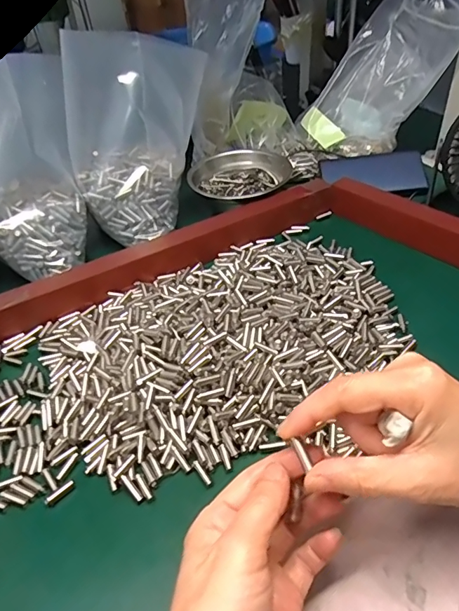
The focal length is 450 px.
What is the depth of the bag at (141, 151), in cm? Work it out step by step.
Edge pixels: (130, 32), (130, 246)
Actual size ≈ 24.8 cm
Size in the image = 246 - 32 = 214 px
Distance = focal length * actual size / size in the image = 450 * 24.8 / 214 = 52.1 cm
